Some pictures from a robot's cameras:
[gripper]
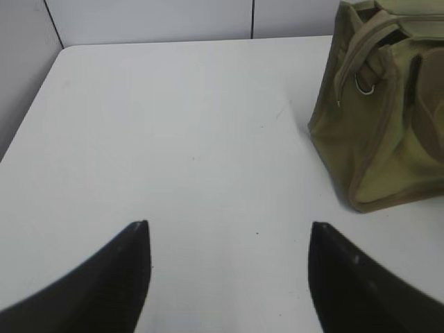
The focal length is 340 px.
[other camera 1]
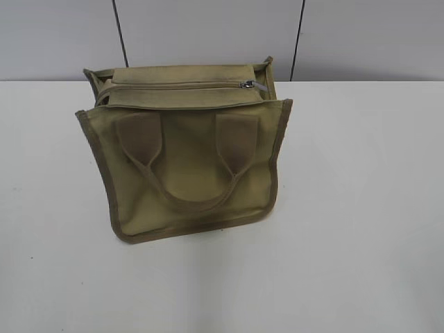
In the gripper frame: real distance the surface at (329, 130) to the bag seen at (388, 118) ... 127 millimeters
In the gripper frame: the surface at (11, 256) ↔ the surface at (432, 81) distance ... 466 millimeters
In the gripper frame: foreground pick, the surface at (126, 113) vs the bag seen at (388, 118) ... the bag seen at (388, 118)
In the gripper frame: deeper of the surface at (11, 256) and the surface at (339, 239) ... the surface at (11, 256)
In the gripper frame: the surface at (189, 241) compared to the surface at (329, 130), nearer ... the surface at (189, 241)
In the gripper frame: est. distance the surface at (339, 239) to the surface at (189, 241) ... 307 millimeters
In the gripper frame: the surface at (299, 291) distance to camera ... 350 millimeters
